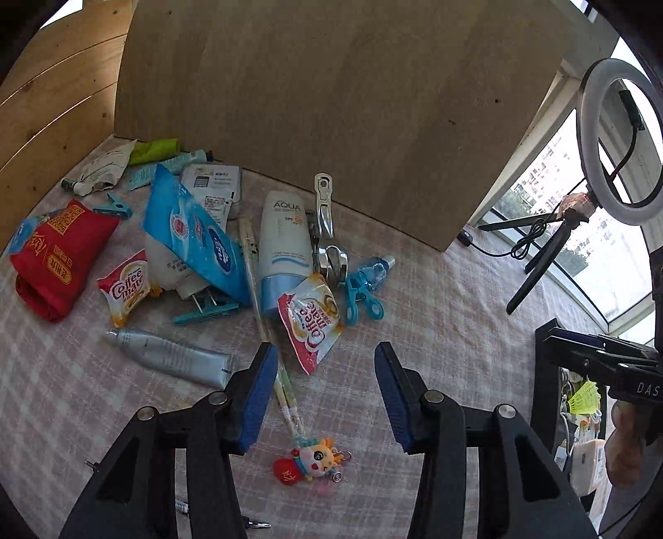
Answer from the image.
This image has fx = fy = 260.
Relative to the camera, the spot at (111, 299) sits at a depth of 155 mm.
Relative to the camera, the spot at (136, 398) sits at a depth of 132 mm.
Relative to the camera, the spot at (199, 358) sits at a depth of 159 mm.
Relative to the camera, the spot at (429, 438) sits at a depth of 61 mm.
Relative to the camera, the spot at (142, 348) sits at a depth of 144 mm.
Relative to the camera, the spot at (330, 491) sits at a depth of 141 mm.
